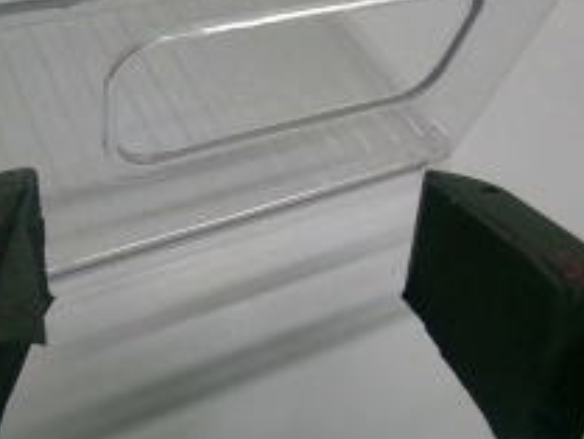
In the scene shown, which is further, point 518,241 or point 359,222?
point 359,222

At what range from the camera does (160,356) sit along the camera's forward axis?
13.9 cm

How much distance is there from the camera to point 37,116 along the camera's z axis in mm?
98

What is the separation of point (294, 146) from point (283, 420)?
0.086 metres

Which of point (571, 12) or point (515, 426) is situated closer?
point (515, 426)

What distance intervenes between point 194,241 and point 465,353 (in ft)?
0.273

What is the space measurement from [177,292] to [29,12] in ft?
0.278

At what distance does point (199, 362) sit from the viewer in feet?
0.461

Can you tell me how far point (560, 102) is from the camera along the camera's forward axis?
240mm

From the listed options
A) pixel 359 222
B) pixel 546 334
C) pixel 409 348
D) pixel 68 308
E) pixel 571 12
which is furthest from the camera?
pixel 571 12

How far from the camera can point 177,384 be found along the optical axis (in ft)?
0.446

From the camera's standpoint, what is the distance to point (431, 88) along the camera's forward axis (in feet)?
0.529

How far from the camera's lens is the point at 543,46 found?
25.9 centimetres

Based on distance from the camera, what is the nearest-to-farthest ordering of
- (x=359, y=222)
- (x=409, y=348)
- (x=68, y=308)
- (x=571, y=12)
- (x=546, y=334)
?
(x=546, y=334), (x=68, y=308), (x=409, y=348), (x=359, y=222), (x=571, y=12)

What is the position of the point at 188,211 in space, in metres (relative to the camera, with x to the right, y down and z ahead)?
(-0.029, -0.002, 0.165)

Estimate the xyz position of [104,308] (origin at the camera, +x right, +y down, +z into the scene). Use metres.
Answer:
(-0.046, 0.022, 0.142)

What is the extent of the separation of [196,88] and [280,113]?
0.028m

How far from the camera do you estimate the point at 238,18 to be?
0.104 metres

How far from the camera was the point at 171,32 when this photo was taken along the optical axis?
9.8cm

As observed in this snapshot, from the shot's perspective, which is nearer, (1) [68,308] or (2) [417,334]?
(1) [68,308]

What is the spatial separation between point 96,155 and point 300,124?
3.47 inches

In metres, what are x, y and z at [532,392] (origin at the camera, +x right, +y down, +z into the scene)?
(0.031, 0.023, 0.084)
